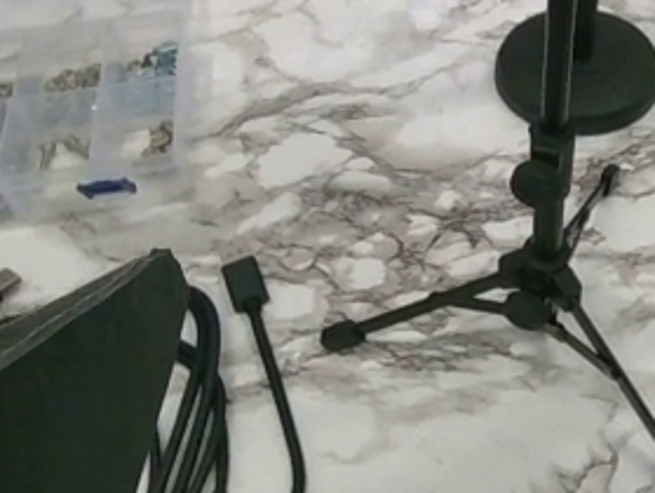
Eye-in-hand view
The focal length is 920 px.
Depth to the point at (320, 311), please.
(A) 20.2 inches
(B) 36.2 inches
A
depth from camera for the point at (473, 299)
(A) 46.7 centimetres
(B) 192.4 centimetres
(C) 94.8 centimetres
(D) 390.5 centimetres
A
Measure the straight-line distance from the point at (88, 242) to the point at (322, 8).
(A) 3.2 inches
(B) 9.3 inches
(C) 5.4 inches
B
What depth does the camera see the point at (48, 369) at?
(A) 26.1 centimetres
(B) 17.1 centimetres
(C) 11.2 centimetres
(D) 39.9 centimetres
C
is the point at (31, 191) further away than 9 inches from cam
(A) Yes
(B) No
A
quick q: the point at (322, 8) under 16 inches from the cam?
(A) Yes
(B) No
B
